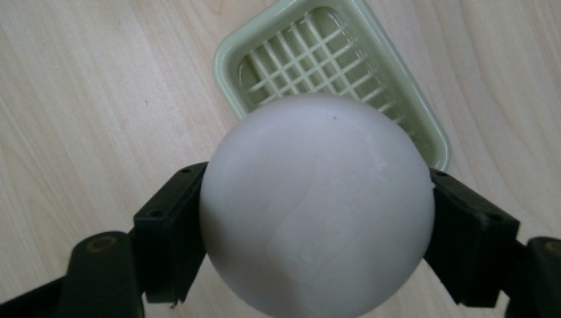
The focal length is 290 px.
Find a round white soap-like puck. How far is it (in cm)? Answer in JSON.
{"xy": [318, 200], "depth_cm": 6.8}
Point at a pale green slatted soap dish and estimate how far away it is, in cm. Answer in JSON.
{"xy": [312, 47], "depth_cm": 15.3}
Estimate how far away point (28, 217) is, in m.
0.195
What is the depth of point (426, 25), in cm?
16.8
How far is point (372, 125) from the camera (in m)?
0.071
